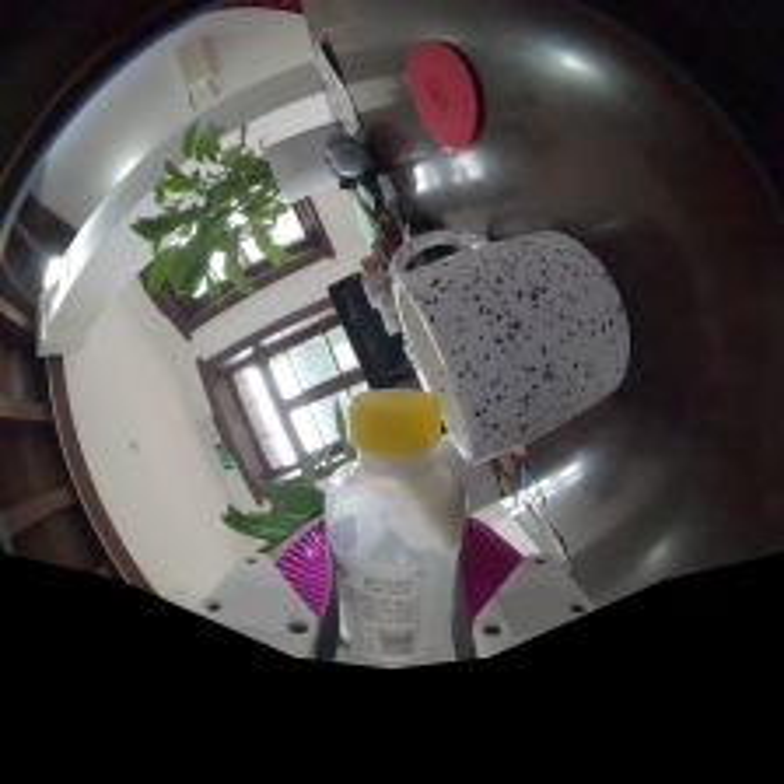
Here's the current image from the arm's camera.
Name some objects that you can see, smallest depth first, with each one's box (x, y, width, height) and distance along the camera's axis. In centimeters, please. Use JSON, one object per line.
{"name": "white speckled mug", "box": [392, 231, 238, 231], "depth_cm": 9.4}
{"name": "green potted plant", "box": [133, 122, 165, 182], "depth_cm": 45.5}
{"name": "green potted plant", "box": [224, 402, 133, 151], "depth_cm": 47.7}

